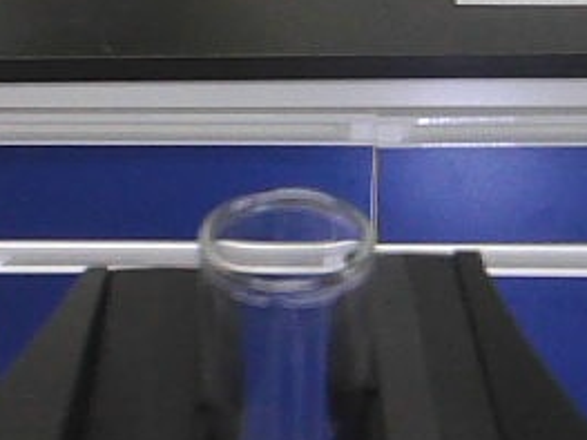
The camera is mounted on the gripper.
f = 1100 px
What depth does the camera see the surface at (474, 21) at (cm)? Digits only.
96.4
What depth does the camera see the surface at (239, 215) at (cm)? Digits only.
10.8
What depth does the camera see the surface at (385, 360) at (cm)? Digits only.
9.7
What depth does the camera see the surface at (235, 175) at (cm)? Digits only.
101.5
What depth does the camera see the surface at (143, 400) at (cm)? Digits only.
9.6
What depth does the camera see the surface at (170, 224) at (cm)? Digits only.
104.7
